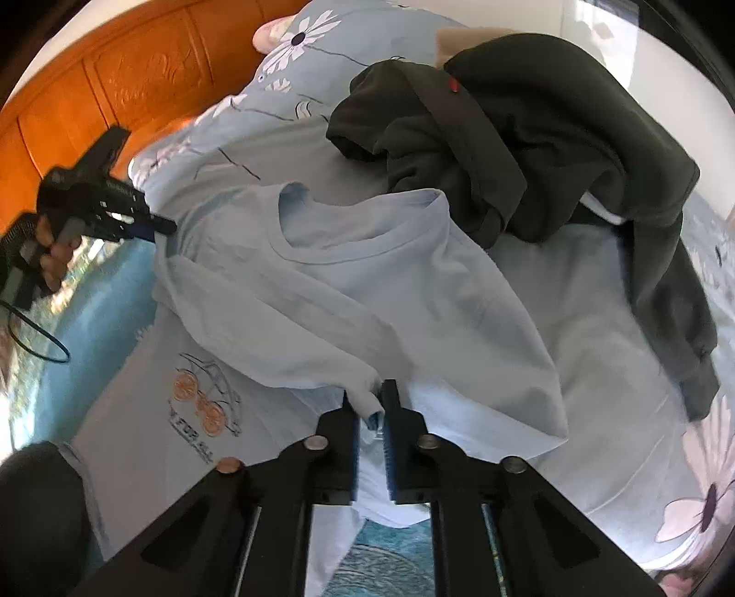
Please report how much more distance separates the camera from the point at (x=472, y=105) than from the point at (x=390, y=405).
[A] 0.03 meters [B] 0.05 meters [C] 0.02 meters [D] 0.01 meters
B
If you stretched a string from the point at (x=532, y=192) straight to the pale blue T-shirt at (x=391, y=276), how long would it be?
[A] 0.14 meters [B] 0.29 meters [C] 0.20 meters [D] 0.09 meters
A
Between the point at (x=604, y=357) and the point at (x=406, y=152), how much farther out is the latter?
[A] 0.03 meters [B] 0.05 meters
B
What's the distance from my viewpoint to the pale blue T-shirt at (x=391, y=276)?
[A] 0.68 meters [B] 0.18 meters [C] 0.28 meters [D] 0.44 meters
B
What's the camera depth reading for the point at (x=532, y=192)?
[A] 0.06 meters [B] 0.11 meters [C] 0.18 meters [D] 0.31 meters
C
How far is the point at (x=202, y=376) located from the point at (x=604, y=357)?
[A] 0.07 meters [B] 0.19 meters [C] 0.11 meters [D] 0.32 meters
D
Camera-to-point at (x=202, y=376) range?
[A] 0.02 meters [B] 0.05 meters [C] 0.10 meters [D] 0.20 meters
D
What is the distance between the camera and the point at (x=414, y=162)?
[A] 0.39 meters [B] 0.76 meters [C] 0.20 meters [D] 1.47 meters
C
